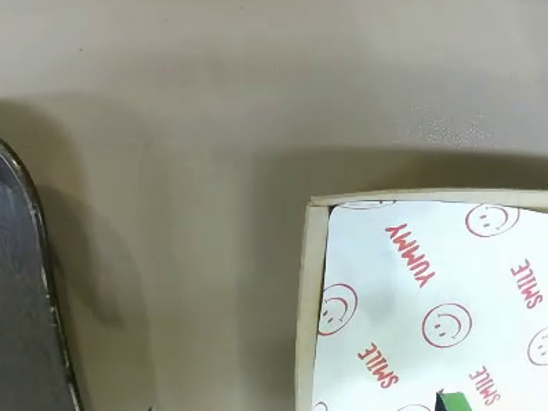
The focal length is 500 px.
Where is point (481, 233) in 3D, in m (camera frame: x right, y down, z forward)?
(0.065, 0.008, 0.148)

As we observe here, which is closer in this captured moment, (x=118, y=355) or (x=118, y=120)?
(x=118, y=120)

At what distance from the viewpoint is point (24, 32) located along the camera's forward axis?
0.139 m

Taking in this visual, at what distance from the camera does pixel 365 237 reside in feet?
0.487

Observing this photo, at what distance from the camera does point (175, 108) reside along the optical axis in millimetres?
145

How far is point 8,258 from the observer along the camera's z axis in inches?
6.12

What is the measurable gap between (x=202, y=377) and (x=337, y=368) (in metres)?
0.048

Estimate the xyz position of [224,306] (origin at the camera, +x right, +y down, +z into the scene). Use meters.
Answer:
(-0.017, 0.033, 0.161)

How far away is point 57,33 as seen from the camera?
0.140m

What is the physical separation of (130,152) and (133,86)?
0.066 ft

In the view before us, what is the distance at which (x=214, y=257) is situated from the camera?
0.515ft

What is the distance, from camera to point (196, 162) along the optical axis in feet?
0.490

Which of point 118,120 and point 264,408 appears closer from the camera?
point 118,120

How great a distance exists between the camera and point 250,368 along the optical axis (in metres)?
0.168

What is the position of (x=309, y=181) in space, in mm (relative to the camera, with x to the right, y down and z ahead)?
(11, -7, 150)

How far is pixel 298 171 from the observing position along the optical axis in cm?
14.9

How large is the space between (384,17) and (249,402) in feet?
0.451

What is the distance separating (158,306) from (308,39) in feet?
0.321

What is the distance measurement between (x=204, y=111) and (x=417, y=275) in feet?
0.273

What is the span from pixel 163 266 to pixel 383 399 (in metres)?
0.091

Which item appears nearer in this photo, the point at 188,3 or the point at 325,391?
the point at 188,3
